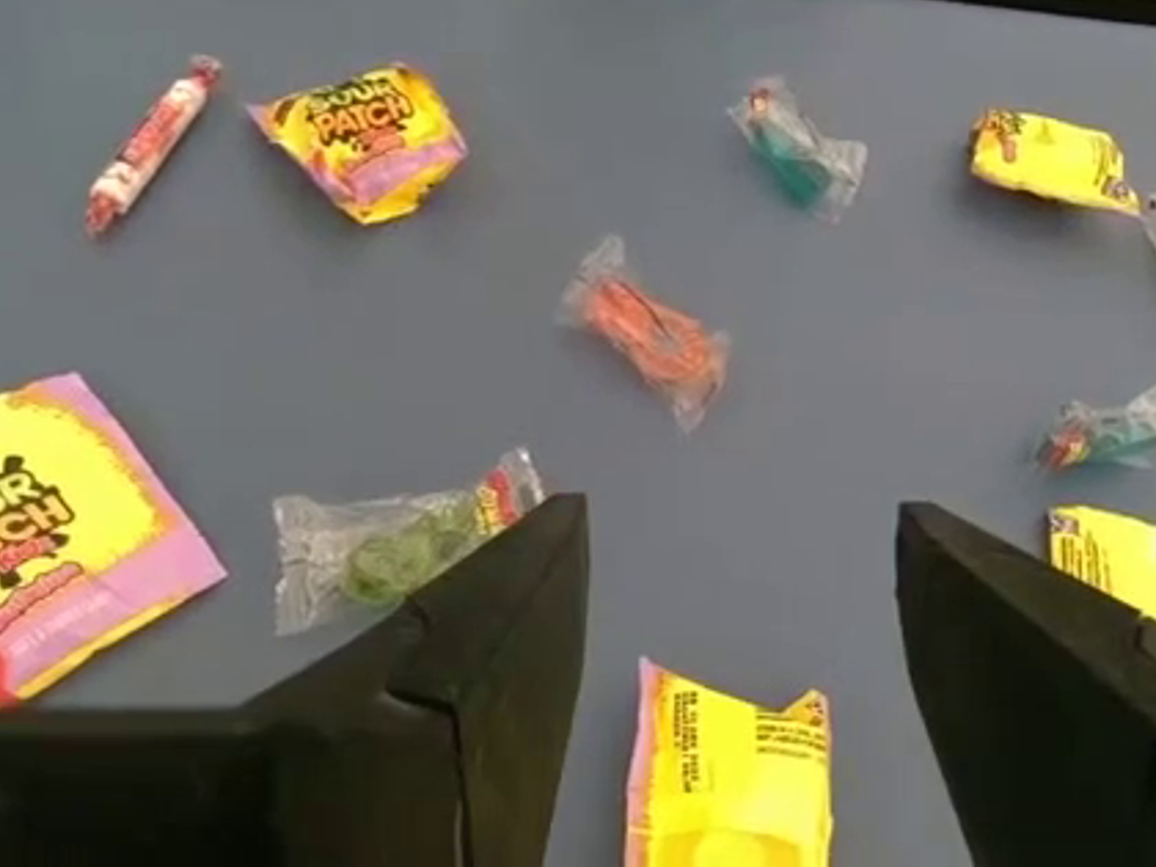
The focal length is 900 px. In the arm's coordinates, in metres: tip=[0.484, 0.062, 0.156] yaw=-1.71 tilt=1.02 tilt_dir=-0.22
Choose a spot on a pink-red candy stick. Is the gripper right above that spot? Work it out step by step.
Pink-red candy stick: at (150, 147)
Going straight down, the gripper lands at: (635, 798)
Offset right in the picture ≈ -0.181 m
Offset up in the picture ≈ 0.206 m
Picture right, in the arm's axes = (cos(yaw), sin(yaw)) = (cos(-1.71), sin(-1.71)) = (-0.139, -0.990)
Picture up, in the arm's axes = (-sin(yaw), cos(yaw)) = (0.990, -0.139)
Move = offset right · picture right + offset up · picture up = -0.181 · (-0.139, -0.990) + 0.206 · (0.990, -0.139) = (0.229, 0.151) m
New position = tip + move = (0.484, 0.062) + (0.229, 0.151) = (0.713, 0.213) m
Distance to move = √(0.229² + 0.151²) = 0.274 m
Lined up (within 0.02 m)? 0.274 ≥ 0.02, so no
